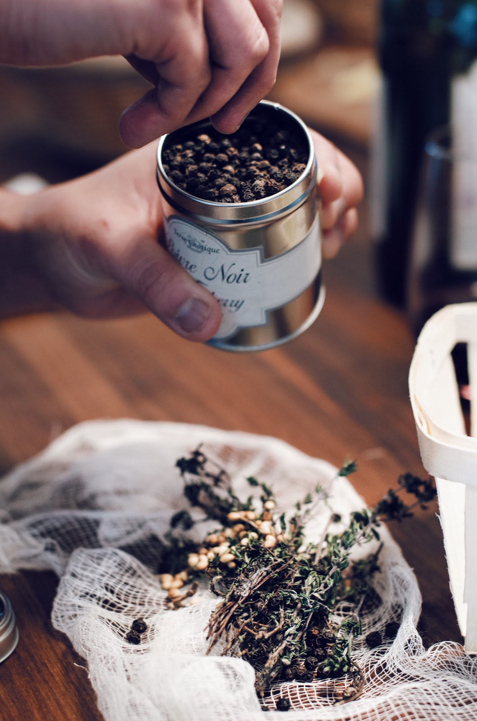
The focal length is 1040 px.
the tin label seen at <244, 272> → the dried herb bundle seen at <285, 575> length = 12 centimeters
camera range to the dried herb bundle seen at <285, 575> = 42 centimeters
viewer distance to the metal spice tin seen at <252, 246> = 41 centimeters
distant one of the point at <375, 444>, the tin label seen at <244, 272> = the point at <375, 444>
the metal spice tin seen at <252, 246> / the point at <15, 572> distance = 19 centimeters
